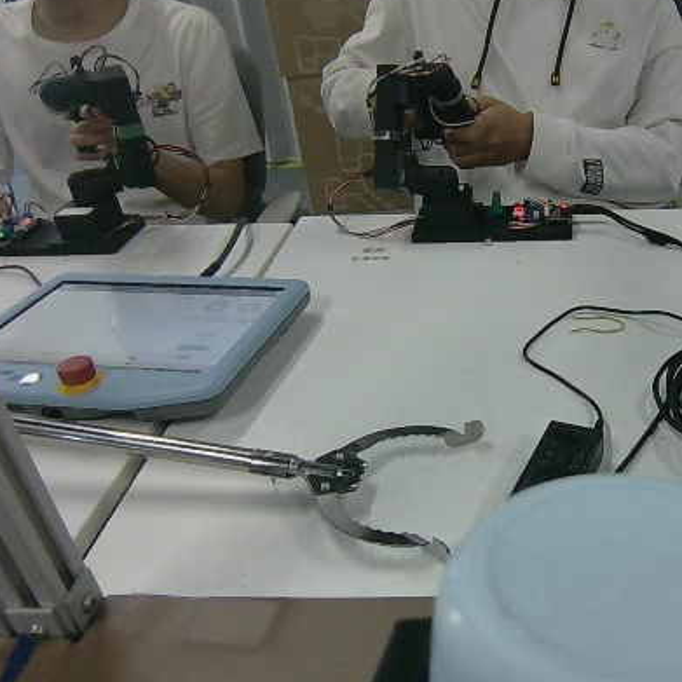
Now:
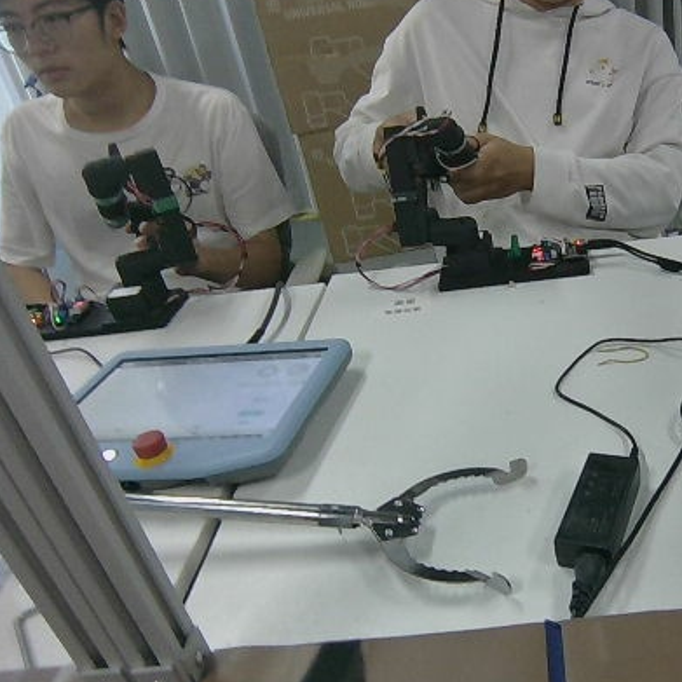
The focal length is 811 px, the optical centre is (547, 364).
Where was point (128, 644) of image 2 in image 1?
[3, 582]
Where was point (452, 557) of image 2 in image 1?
[391, 518]
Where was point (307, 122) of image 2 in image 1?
[298, 67]
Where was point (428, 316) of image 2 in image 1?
[397, 266]
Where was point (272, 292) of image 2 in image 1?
[234, 227]
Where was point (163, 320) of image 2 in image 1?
[114, 245]
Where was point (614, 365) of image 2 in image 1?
[588, 333]
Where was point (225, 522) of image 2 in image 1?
[151, 460]
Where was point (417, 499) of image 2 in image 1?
[361, 454]
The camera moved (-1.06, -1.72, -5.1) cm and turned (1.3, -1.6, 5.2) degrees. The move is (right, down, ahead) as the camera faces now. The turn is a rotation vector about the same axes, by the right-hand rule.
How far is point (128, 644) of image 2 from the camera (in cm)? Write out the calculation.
Match in image 1: (3, 582)
Lens distortion: small
Corrected for the turn = (3, 582) rotated by (-1.3, 1.6, -5.2) degrees = (54, 645)
Disparity in x = 54 - 128 = -74 px
Pixels from centre = 54 - 547 = -493 px
Depth = (focal length × move right - pixels from centre × move ahead) / disparity = (811 × (-1.06) - (-493) × (-5.1)) / (-74) = (-859.66 - 2514.3) / (-74) = -3373.96 / (-74) = 45.6 cm
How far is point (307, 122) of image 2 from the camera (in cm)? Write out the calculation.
Match in image 1: (298, 67)
Lens distortion: small
Corrected for the turn = (298, 67) rotated by (-1.3, 1.6, -5.2) degrees = (300, 112)
Disparity in y = 112 - 122 = -10 px
Pixels from centre = 112 - 364 = -252 px
Depth = (focal length × move down - pixels from centre × move ahead) / disparity = (811 × (-1.72) - (-252) × (-5.1)) / (-10) = (-1394.92 - 1285.2) / (-10) = -2680.12 / (-10) = 268.0 cm
